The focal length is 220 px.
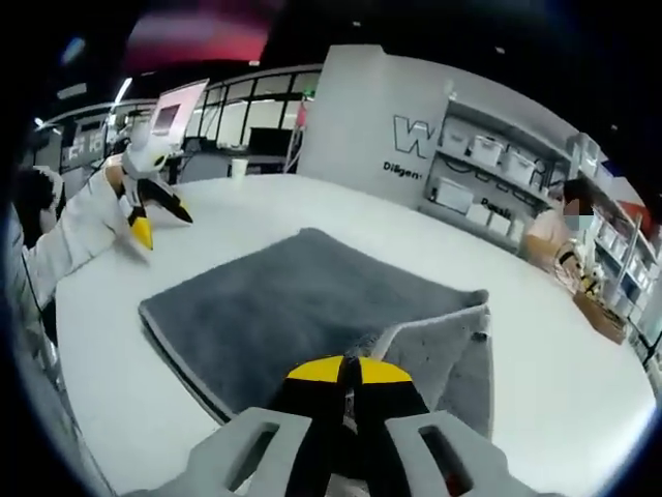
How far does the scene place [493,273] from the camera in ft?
1.695

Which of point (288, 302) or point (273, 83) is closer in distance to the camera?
point (288, 302)

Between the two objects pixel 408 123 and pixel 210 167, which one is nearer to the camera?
pixel 210 167

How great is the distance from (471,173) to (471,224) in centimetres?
76.3

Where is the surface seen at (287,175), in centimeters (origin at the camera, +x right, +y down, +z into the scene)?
(-32.3, -46.7, 115.2)

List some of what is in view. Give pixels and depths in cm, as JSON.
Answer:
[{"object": "towel", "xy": [300, 311], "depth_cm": 22.4}]

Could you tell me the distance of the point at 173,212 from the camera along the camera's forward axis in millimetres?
317

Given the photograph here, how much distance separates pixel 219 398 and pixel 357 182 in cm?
285.5

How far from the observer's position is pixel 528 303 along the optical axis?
15.62 inches

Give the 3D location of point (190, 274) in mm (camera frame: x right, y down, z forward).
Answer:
(-200, 23, 235)

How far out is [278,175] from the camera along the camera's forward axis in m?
1.075

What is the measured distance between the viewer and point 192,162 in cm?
204.9

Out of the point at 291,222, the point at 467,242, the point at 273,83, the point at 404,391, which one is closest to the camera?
the point at 404,391

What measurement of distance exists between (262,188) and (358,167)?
221.3cm

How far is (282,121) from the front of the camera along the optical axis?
332.9cm

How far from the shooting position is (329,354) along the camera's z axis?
7.21 inches

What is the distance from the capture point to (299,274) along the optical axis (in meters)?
0.283

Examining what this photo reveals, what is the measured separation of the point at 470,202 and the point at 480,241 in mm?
1411
